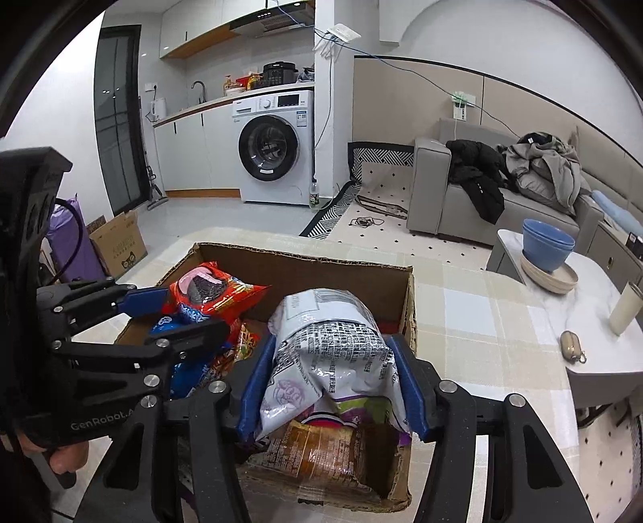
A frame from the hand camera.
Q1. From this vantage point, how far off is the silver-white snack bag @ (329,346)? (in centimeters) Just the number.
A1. 9

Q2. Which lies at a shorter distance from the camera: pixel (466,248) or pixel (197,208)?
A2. pixel (466,248)

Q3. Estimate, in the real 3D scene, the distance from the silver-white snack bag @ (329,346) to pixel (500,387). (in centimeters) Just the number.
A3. 25

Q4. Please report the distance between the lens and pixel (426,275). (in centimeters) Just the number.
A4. 38

